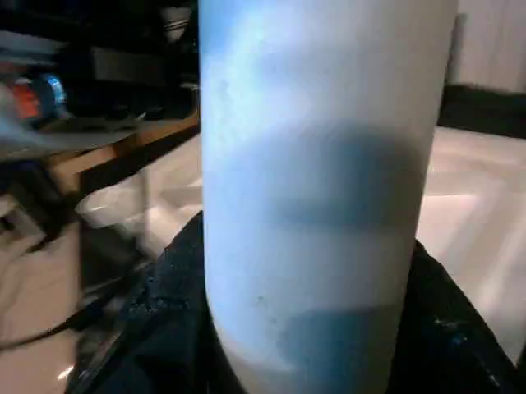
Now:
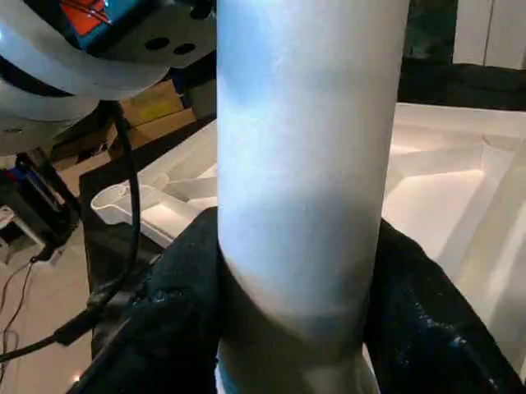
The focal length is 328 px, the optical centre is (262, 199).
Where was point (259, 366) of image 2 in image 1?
out of view
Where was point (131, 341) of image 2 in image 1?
on the gripper
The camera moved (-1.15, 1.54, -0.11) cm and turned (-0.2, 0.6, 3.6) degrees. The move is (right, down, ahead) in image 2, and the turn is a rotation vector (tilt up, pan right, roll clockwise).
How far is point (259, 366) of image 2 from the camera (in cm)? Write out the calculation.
In image 1: out of view, so can't triangulate
Estimated depth ≈ 8.0 cm
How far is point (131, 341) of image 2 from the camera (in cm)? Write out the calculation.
In image 1: it moves with the camera, so can't triangulate
Estimated depth ≈ 5.7 cm
